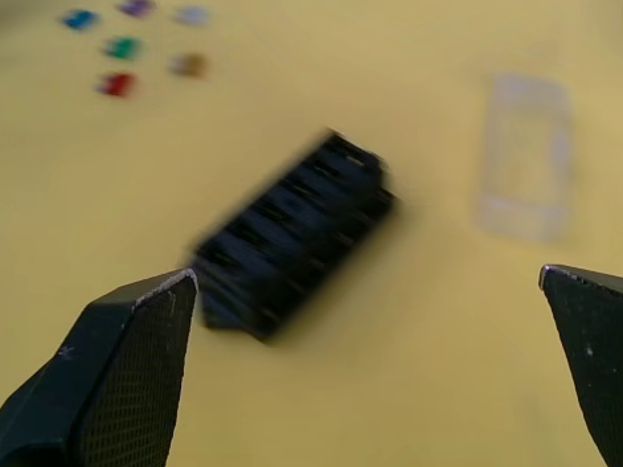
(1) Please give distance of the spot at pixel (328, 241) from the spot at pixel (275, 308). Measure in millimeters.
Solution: about 36 mm
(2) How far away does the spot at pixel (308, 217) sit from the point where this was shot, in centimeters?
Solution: about 21.3 cm
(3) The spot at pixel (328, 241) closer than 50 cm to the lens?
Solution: yes
